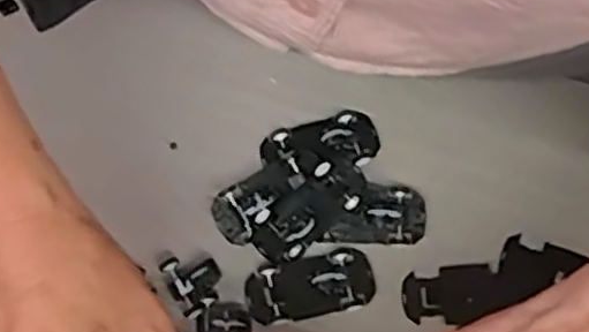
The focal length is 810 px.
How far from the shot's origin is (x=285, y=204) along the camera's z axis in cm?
40.7

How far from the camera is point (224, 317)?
39.7 centimetres

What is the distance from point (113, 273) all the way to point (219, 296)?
0.486 feet

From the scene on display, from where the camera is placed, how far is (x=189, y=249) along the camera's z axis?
41.7 centimetres

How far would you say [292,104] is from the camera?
0.461 m

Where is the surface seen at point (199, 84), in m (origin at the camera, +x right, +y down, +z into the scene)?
(-0.054, -0.046, 0.459)

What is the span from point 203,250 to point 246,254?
0.073 ft

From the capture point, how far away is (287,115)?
45.9cm

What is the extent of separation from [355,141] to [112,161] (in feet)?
0.432

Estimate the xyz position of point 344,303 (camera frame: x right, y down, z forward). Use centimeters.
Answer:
(2.5, 6.9, 40.7)

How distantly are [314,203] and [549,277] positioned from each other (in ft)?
0.425

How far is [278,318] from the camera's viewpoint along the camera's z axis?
1.316 feet

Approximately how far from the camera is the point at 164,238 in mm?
419

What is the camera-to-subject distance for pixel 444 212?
1.504 feet

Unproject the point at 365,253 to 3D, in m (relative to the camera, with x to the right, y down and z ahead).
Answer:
(0.037, 0.045, 0.421)

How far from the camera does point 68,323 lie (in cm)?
25.1

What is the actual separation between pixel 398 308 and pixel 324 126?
0.347 feet
